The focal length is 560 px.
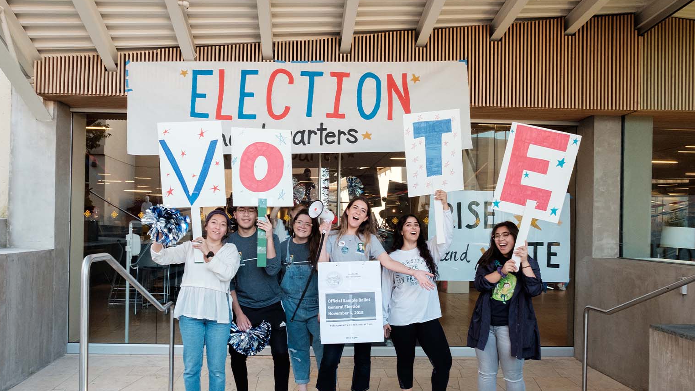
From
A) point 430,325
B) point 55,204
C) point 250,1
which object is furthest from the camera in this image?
point 55,204

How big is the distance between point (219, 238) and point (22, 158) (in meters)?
3.06

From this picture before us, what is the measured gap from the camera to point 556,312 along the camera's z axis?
6307mm

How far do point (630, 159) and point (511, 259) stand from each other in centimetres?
304

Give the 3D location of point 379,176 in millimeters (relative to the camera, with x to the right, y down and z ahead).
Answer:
(351, -202, 6097)

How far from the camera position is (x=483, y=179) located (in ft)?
20.4

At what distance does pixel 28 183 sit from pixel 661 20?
251 inches

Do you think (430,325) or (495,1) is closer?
(430,325)

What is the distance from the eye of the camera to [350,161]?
6.09 metres

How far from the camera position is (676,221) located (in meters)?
5.40

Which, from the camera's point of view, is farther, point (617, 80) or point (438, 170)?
point (617, 80)

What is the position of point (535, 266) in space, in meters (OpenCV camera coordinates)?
(1.29, 0.49, 3.86)

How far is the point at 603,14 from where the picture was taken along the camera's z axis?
18.3 feet

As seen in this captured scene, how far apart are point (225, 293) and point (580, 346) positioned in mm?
4094

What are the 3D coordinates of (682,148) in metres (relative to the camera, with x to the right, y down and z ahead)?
(3.48, -0.49, 5.83)

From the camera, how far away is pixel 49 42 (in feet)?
17.2

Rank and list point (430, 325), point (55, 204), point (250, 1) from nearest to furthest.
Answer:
point (430, 325)
point (250, 1)
point (55, 204)

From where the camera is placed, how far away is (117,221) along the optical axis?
20.0 feet

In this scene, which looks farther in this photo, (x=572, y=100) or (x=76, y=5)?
(x=572, y=100)

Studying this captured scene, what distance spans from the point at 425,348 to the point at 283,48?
313cm

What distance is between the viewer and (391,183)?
6.10m

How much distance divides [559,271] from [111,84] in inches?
198

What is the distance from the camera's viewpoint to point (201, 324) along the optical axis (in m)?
3.82
